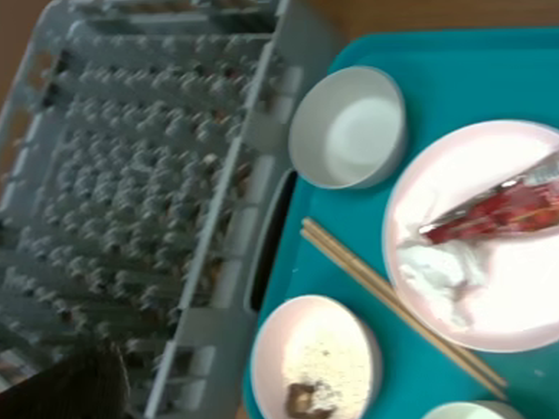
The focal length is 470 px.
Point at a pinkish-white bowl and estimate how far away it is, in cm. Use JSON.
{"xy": [294, 314], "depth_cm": 42.7}
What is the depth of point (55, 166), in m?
0.72
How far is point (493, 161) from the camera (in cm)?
39.5
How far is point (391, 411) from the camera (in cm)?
39.3
